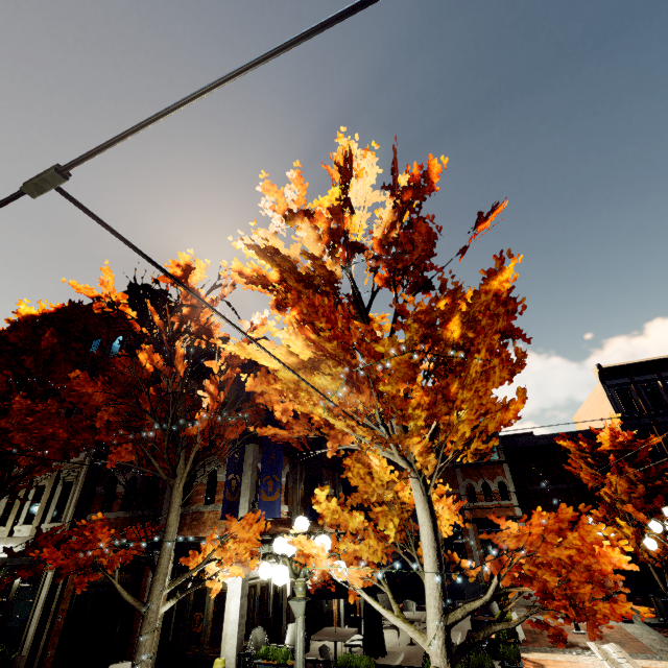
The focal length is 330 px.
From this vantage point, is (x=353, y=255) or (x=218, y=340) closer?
(x=218, y=340)

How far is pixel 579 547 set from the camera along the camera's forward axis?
11.9 ft

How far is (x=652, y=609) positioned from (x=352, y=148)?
23328 millimetres

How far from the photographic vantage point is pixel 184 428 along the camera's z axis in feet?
26.7

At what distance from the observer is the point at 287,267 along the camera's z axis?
217 inches

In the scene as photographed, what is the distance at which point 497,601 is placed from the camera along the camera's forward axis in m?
12.5

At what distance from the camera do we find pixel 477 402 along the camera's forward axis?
4711 millimetres

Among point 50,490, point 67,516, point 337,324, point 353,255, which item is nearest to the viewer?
point 337,324

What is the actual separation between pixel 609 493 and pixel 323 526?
42.3 feet

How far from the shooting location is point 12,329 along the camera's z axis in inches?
364

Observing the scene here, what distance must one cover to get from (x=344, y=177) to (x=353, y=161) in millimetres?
647

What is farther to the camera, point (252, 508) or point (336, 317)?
point (252, 508)

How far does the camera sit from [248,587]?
9.54m

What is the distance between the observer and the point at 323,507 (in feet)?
17.5

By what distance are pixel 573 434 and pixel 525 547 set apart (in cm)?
2465

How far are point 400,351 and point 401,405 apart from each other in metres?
0.70

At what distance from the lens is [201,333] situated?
9031mm

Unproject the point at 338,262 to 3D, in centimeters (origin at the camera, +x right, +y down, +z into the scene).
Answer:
(8, -122, 568)

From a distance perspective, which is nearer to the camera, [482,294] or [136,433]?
[482,294]

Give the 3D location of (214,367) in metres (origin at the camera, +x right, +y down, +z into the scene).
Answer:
(-3.26, 0.92, 9.10)

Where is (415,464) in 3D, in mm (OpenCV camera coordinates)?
(1126, 1800, 4590)

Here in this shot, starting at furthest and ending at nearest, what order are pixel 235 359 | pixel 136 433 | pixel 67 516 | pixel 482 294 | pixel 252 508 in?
1. pixel 67 516
2. pixel 252 508
3. pixel 235 359
4. pixel 136 433
5. pixel 482 294

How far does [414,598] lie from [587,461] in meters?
13.2
